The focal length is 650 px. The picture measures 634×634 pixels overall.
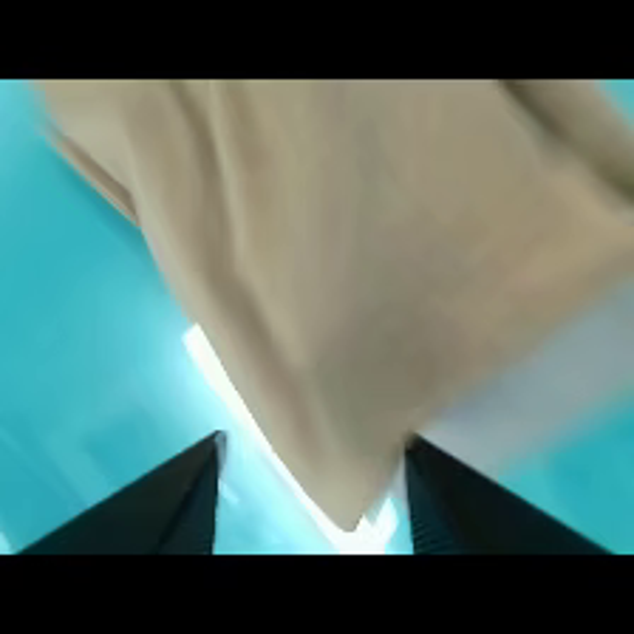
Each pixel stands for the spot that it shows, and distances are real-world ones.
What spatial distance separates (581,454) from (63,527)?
0.312 meters

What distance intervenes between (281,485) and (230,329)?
10.5cm

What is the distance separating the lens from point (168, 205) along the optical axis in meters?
0.348

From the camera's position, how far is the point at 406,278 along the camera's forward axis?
0.332 metres

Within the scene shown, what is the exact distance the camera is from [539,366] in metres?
0.341

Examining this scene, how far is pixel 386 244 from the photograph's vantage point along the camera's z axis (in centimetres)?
33.2

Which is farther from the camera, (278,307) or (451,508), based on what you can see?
(278,307)

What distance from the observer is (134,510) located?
11.7 cm

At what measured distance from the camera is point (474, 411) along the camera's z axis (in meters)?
0.353

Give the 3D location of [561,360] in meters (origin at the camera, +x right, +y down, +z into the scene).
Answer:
(0.149, 0.005, 0.339)

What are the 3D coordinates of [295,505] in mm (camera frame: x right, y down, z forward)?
(13, 94, 396)

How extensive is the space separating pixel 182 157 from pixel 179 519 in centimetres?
25.6

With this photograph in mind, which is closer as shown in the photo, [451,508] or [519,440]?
[451,508]

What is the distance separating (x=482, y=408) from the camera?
0.353 metres

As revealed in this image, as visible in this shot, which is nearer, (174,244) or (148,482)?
(148,482)

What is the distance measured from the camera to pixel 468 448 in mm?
361

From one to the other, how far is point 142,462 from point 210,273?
13.7cm

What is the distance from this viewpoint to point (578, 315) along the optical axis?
32.8cm

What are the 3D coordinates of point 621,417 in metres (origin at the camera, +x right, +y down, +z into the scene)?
(0.180, 0.034, 0.339)

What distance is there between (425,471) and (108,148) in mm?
277
